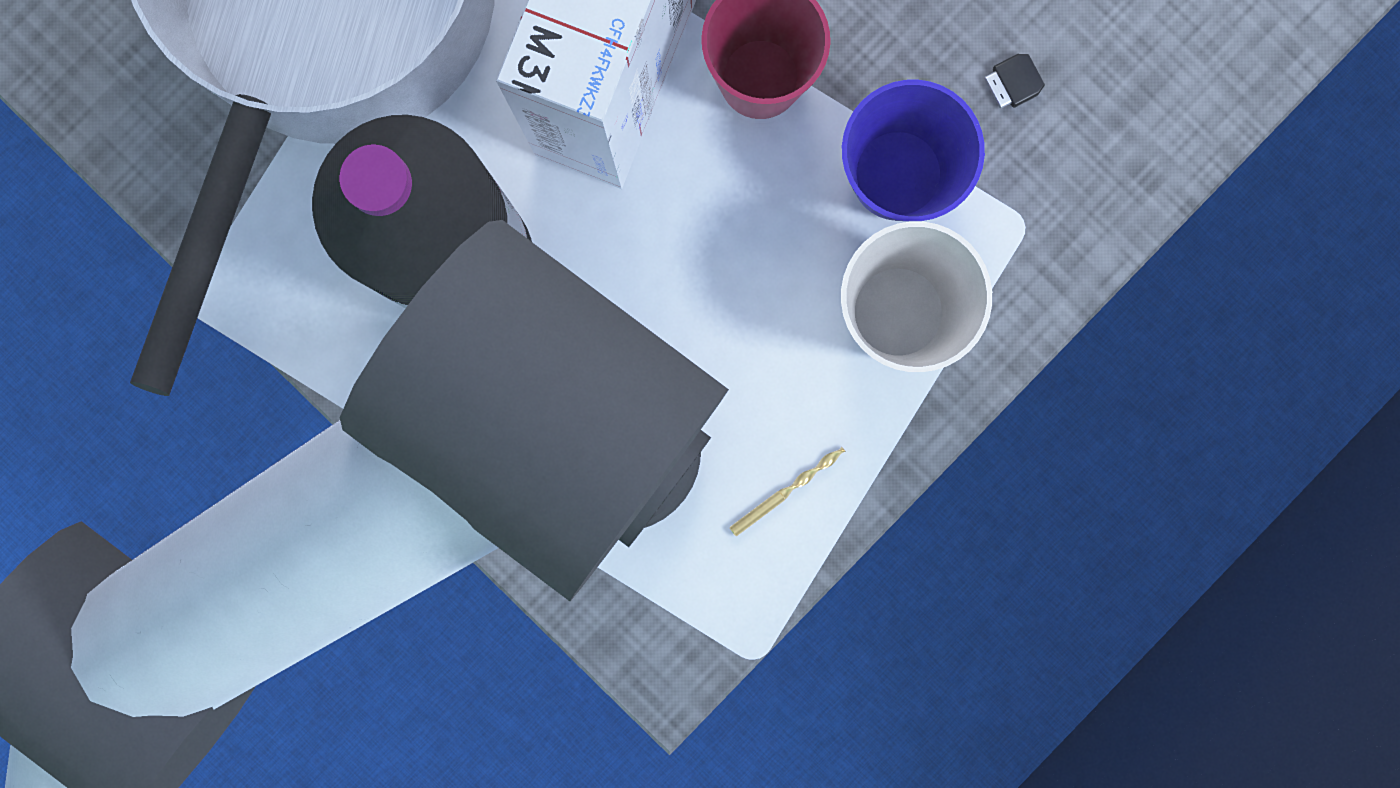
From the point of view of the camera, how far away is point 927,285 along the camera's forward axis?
1137 mm

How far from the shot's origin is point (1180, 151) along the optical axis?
45.05 inches

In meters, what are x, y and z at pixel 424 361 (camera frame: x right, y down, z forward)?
(-0.072, -0.009, 0.486)

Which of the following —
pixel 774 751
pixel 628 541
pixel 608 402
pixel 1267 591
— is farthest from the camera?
pixel 774 751

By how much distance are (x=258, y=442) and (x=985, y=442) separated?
2.345 feet

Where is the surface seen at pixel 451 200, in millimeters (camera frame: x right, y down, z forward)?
(-118, -92, 881)

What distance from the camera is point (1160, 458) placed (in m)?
1.82

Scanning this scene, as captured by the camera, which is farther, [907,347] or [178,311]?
[907,347]

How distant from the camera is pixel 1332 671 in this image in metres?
1.36

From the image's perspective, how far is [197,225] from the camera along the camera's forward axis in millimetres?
1014

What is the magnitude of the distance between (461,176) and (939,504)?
1.01 meters

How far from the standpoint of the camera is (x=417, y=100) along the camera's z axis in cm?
109.6

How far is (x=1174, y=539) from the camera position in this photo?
1818mm

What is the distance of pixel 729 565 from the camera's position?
1133 mm

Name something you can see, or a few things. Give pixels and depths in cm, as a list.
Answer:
- cup [765,52]: 114.3 cm
- bottle [403,202]: 84.3 cm

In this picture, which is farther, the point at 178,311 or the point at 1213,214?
the point at 1213,214

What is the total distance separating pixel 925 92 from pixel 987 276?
0.12 m

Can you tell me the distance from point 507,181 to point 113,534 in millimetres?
859
